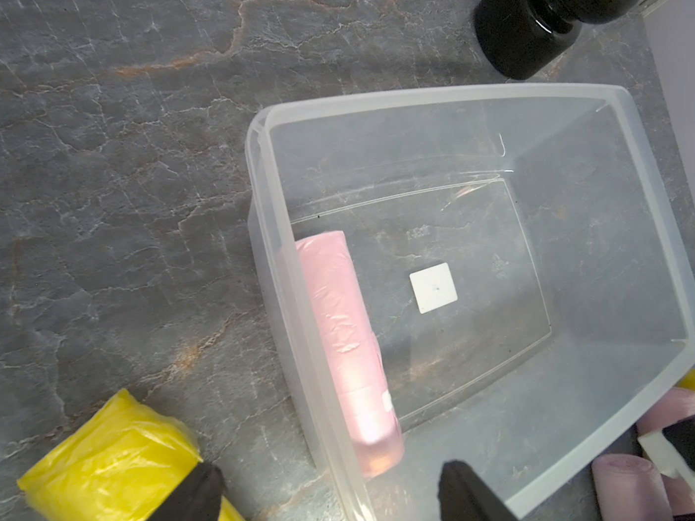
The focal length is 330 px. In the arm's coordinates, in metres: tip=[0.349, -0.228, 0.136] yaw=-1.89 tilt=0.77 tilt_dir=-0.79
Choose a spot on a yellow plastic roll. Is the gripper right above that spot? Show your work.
Yellow plastic roll: at (101, 482)
Going straight down, the gripper lands at: (245, 418)
Error right in the picture ≈ -0.065 m
Error up in the picture ≈ -0.013 m
Picture right, in the arm's axes = (cos(yaw), sin(yaw)) = (cos(-1.89), sin(-1.89)) = (-0.314, -0.949)
Picture up, in the arm's axes = (-sin(yaw), cos(yaw)) = (0.949, -0.314)
Move = error right · picture right + error up · picture up = -0.065 · (-0.314, -0.949) + (-0.013) · (0.949, -0.314) = (0.008, 0.066) m
New position = tip + move = (0.349, -0.228) + (0.008, 0.066) = (0.357, -0.162) m
Distance to move = √(0.008² + 0.066²) = 0.066 m
Lined up (within 0.02 m)? 0.066 ≥ 0.02, so no
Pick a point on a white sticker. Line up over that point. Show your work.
White sticker: at (435, 290)
Going straight down, the gripper lands at: (245, 418)
Error right in the picture ≈ 0.147 m
Error up in the picture ≈ 0.085 m
Picture right, in the arm's axes = (cos(yaw), sin(yaw)) = (cos(-1.89), sin(-1.89)) = (-0.314, -0.949)
Picture up, in the arm's axes = (-sin(yaw), cos(yaw)) = (0.949, -0.314)
Move = error right · picture right + error up · picture up = 0.147 · (-0.314, -0.949) + 0.085 · (0.949, -0.314) = (0.035, -0.166) m
New position = tip + move = (0.349, -0.228) + (0.035, -0.166) = (0.384, -0.394) m
Distance to move = √(0.035² + (-0.166)²) = 0.170 m
Lined up to begin with (within 0.02 m)? 0.170 ≥ 0.02, so no
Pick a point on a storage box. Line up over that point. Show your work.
Storage box: at (501, 181)
Going straight down, the gripper lands at: (245, 418)
Error right in the picture ≈ 0.230 m
Error up in the picture ≈ 0.190 m
Picture right, in the arm's axes = (cos(yaw), sin(yaw)) = (cos(-1.89), sin(-1.89)) = (-0.314, -0.949)
Picture up, in the arm's axes = (-sin(yaw), cos(yaw)) = (0.949, -0.314)
Move = error right · picture right + error up · picture up = 0.230 · (-0.314, -0.949) + 0.190 · (0.949, -0.314) = (0.108, -0.278) m
New position = tip + move = (0.349, -0.228) + (0.108, -0.278) = (0.457, -0.506) m
Distance to move = √(0.108² + (-0.278)²) = 0.298 m
Lined up to begin with (within 0.02 m)? 0.298 ≥ 0.02, so no
